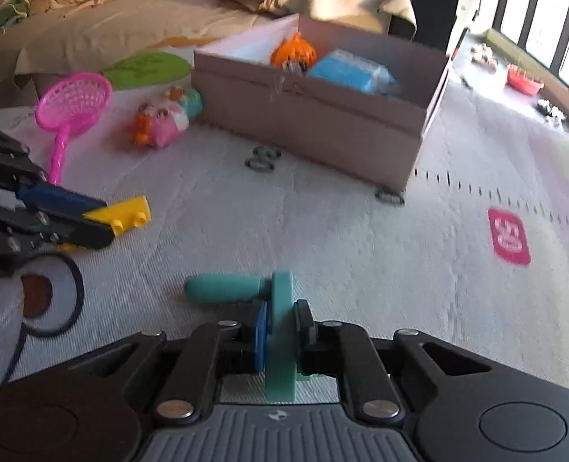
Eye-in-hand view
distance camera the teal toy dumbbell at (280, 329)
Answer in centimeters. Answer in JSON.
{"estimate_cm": 11.5}
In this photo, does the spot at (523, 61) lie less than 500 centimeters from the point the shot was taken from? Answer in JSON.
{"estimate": true}
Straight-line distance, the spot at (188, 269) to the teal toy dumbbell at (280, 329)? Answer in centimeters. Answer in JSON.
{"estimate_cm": 9.7}
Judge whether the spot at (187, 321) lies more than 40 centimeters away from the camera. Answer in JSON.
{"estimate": false}
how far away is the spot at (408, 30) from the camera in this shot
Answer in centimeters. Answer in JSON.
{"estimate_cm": 79.2}
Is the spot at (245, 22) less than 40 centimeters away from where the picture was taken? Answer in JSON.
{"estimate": false}
